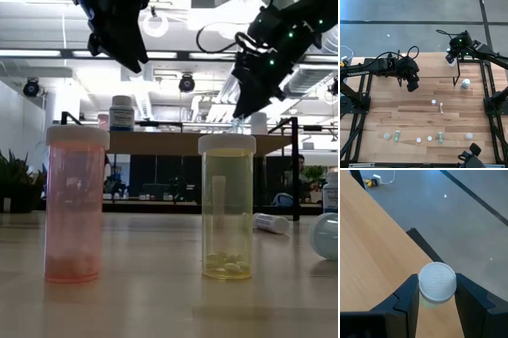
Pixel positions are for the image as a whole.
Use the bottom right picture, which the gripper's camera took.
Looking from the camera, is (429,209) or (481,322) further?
(429,209)

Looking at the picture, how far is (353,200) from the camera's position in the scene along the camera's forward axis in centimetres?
22.8

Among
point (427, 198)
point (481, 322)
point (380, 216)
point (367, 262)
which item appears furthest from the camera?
point (427, 198)

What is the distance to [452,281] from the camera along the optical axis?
10.2cm

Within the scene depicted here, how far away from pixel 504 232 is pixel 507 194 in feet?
1.98

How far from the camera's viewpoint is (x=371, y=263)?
0.19 m

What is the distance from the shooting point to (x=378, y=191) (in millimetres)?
1624

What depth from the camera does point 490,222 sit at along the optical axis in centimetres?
158.6

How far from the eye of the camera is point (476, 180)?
6.168 feet

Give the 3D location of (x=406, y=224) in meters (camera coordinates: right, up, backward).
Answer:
(-0.165, 0.286, -1.461)

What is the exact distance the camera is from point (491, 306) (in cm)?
6.2

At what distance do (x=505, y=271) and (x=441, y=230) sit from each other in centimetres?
67.7

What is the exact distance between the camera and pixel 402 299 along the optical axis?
0.224 ft

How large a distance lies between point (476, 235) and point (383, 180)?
3.934 feet

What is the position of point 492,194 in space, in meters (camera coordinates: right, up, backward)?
(0.815, 0.700, -1.787)

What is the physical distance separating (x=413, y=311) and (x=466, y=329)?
30mm

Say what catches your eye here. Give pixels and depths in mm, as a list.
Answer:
- white-capped medicine bottle [436, 282]: 102 mm

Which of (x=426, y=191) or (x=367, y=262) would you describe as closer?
(x=367, y=262)
